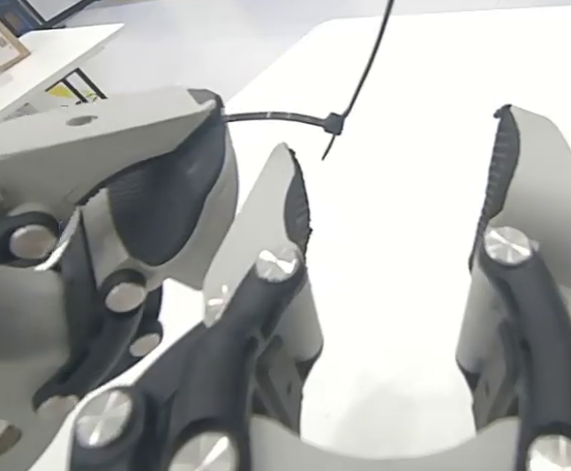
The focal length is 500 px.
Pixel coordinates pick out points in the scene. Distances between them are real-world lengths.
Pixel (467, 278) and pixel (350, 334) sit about 8.1 cm from each other.
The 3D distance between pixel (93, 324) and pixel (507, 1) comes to 183.1 cm.
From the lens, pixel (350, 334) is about 30.3 cm away.
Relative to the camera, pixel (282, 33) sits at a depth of 219.0 cm.
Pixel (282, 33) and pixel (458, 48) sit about 194.0 cm from each other.
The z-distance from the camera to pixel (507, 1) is 148.7 cm.
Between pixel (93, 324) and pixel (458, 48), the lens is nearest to pixel (93, 324).
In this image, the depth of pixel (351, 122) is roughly 44.1 cm.
